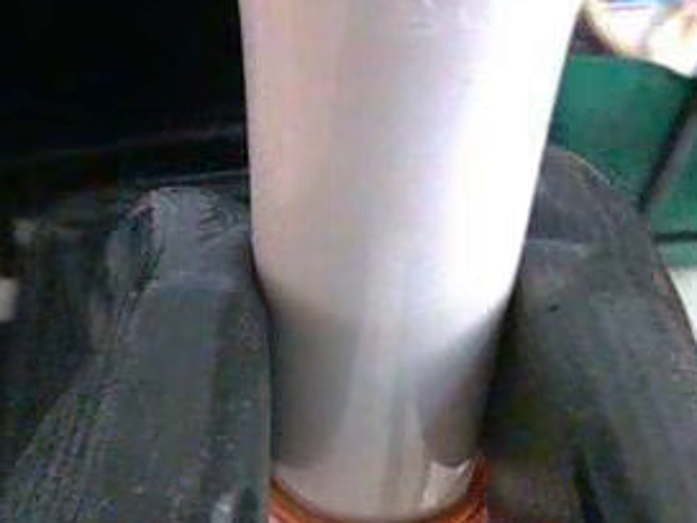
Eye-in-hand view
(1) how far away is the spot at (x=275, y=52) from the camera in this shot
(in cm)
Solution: 6.6 centimeters.
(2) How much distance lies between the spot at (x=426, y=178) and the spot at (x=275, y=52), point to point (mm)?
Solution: 13 millimeters.
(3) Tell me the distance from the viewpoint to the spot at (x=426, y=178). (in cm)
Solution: 6.9 centimeters.
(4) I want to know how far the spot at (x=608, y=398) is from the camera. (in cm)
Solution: 6.8 centimeters.
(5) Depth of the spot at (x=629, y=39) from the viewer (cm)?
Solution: 108.9 centimeters.
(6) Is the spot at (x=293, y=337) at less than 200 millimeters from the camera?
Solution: Yes.
